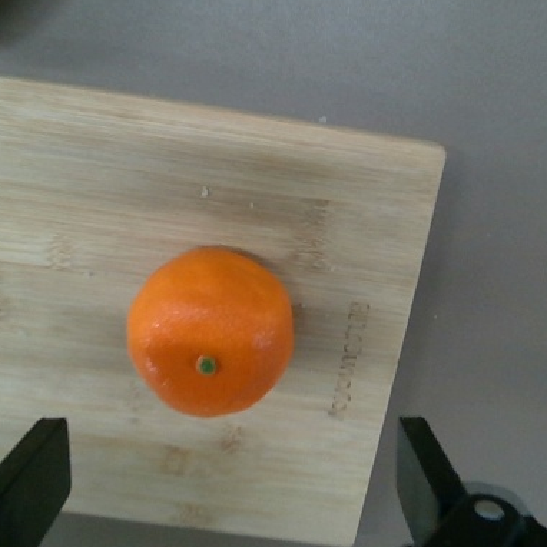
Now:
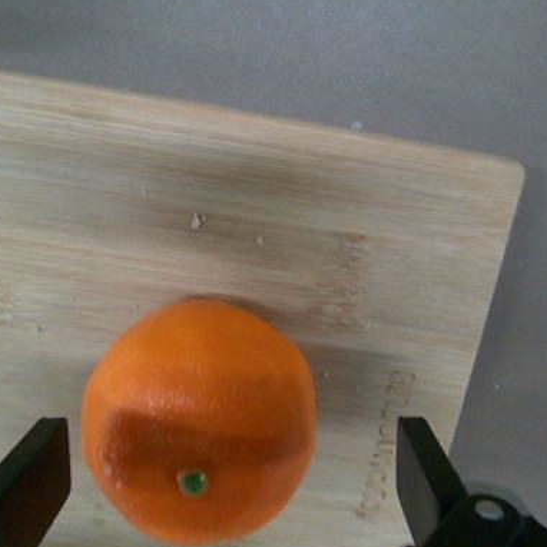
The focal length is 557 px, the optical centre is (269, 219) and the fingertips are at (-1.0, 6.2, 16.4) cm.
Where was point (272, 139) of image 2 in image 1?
[260, 131]
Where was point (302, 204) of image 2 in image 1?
[282, 178]
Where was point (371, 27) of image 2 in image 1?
[332, 47]
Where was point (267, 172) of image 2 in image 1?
[256, 155]
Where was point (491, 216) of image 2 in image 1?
[422, 186]
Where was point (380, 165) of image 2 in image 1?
[338, 149]
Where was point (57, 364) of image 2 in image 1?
[104, 300]
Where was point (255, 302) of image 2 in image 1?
[249, 251]
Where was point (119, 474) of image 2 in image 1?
[155, 363]
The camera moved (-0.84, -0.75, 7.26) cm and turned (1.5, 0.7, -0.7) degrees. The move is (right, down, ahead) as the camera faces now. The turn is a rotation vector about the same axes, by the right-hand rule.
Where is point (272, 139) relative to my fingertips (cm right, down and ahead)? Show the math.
In image 1: (260, 131)
Lens distortion: small
Without the rotation = (260, 131) rotated by (-1.5, -0.7, 0.7) degrees = (254, 146)
Parallax in x = 254 - 272 = -18 px
Pixels from centre = 254 - 269 = -15 px
Depth = (focal length × move right - pixels from centre × move ahead) / parallax = (557 × (-0.84) - (-15) × 7.26) / (-18) = (-467.88 - (-108.9)) / (-18) = -358.98 / (-18) = 19.9 cm
Right of the camera = (x - centre x) × depth / focal length = (272 - 269) × 19.9 / 557 = 0.1 cm
Down from the camera = (y - centre y) × depth / focal length = (139 - 219) × 19.9 / 557 = -2.9 cm
From the fingertips = (right, down, depth) - fingertips = (0.1, -2.9, 19.9) - (-1.0, 6.2, 16.4) = (1.1, -9.1, 3.5) cm
Would closing now pinch that exact spot? no
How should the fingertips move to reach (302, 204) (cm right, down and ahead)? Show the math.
In image 1: (282, 178)
Lens distortion: small
Without the rotation = (282, 178) rotated by (-1.5, -0.7, 0.7) degrees = (276, 193)
Parallax in x = 276 - 302 = -26 px
Pixels from centre = 276 - 269 = 7 px
Depth = (focal length × move right - pixels from centre × move ahead) / parallax = (557 × (-0.84) - 7 × 7.26) / (-26) = (-467.88 - 50.82) / (-26) = -518.7 / (-26) = 20.0 cm
Right of the camera = (x - centre x) × depth / focal length = (302 - 269) × 20.0 / 557 = 1.2 cm
Down from the camera = (y - centre y) × depth / focal length = (204 - 219) × 20.0 / 557 = -0.5 cm
From the fingertips = (right, down, depth) - fingertips = (1.2, -0.5, 20.0) - (-1.0, 6.2, 16.4) = (2.2, -6.7, 3.6) cm
Would closing now pinch that exact spot? no
